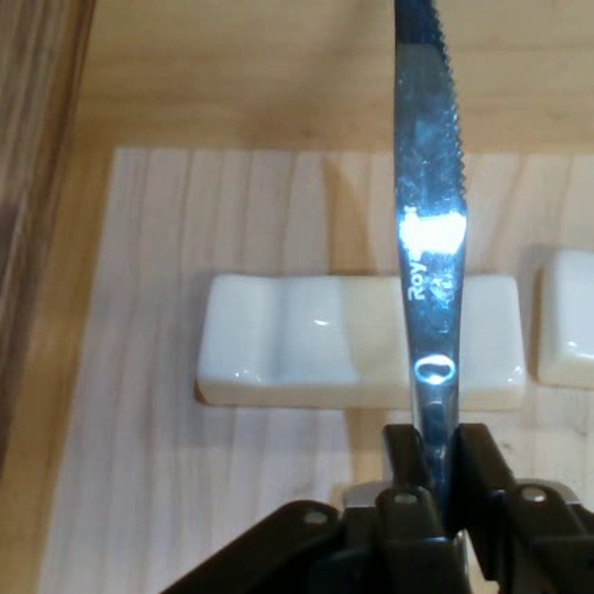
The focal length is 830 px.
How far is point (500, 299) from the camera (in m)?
0.277
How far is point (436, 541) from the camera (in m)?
0.117
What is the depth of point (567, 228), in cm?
30.2
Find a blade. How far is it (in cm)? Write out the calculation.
Location: (430, 181)
Edge pixels: (399, 254), (463, 253)
Span in the image = sqrt((463 - 399)**2 + (254 - 253)**2) = 64 px
Actual span ~ 1.3 cm
Depth = focal length * actual span / span in the image = 830 * 1.3 / 64 = 16.9 cm
